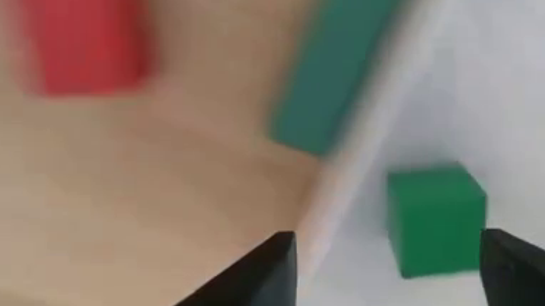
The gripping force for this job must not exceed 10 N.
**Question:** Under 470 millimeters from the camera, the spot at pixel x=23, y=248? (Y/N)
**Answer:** Y

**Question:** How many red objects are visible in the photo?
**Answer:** One

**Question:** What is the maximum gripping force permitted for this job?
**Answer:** The maximum gripping force permitted is 10 N.

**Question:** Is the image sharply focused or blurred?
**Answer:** Blurred

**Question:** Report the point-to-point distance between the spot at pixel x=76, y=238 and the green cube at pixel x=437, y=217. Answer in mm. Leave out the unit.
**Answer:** 144

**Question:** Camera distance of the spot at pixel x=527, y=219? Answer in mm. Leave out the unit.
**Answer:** 181

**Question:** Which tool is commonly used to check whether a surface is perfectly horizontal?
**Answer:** A spirit level

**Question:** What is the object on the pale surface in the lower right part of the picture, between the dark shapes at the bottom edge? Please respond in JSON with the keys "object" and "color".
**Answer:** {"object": "cube", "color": "green"}

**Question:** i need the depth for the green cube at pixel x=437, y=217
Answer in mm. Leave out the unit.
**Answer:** 153

